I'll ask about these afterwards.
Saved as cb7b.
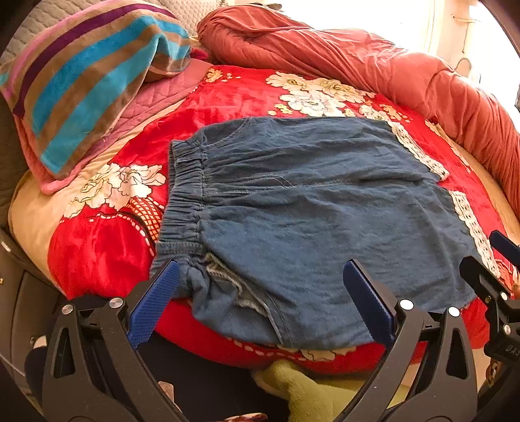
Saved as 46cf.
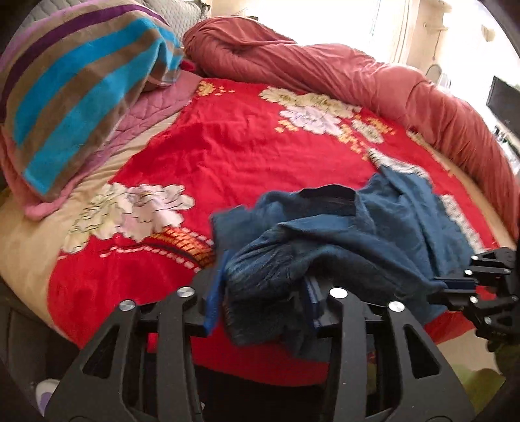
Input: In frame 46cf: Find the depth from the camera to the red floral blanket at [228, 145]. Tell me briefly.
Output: 31.3 cm or so.
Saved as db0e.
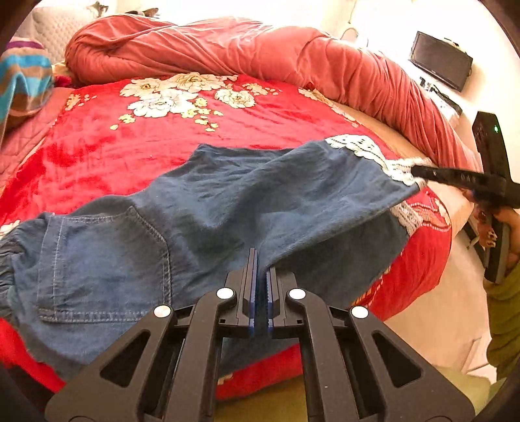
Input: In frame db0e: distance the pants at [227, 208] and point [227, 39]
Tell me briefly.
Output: Around 67.3 cm.
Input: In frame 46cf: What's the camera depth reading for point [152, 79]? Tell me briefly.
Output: Approximately 33.6 cm.
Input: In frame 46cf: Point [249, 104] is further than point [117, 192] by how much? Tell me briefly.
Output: About 24.8 cm.
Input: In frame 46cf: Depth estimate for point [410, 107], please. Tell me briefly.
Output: Somewhere near 57.3 cm.
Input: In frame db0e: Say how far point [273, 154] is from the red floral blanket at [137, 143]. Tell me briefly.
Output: About 20.9 cm.
